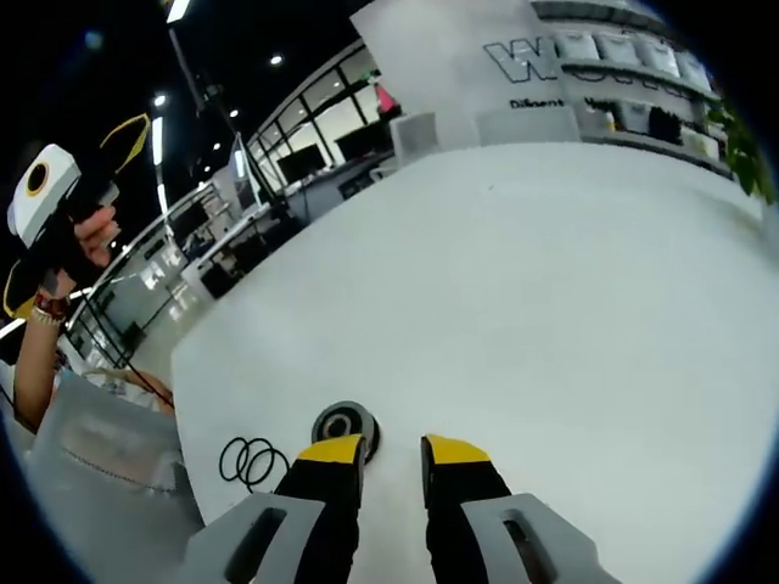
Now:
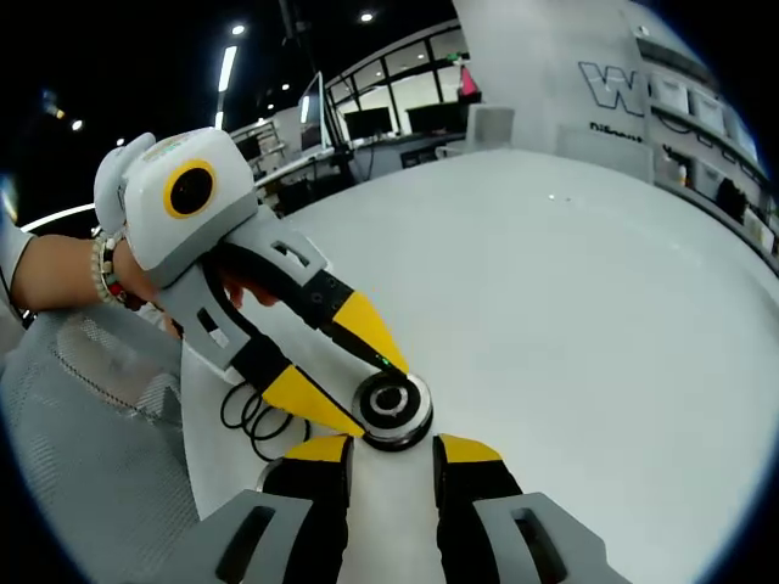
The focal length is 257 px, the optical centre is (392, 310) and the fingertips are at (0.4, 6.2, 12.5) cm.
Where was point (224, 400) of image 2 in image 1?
[221, 457]
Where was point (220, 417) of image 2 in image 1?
[220, 473]
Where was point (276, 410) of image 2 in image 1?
[262, 456]
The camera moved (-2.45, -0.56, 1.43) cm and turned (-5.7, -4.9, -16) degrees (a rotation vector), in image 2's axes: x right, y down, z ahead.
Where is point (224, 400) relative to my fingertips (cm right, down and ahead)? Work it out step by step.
Same point in image 1: (221, 457)
Lens distortion: too large to triangulate
Depth ≈ 16.1 cm
Right of the camera ≈ -13.2 cm
Down from the camera ≈ 7.1 cm
Offset = (right, down, depth) - fingertips = (-13.2, 7.1, 16.1) - (0.4, 6.2, 12.5) = (-13.6, 0.9, 3.6) cm
Between the fingers? no
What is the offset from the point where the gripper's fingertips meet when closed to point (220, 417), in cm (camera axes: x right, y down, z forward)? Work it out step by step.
Same point in image 1: (220, 473)
Lens distortion: too large to triangulate
Depth ≈ 14.8 cm
Right of the camera ≈ -12.8 cm
Down from the camera ≈ 8.0 cm
Offset = (right, down, depth) - fingertips = (-12.8, 8.0, 14.8) - (0.4, 6.2, 12.5) = (-13.2, 1.8, 2.3) cm
Between the fingers? no
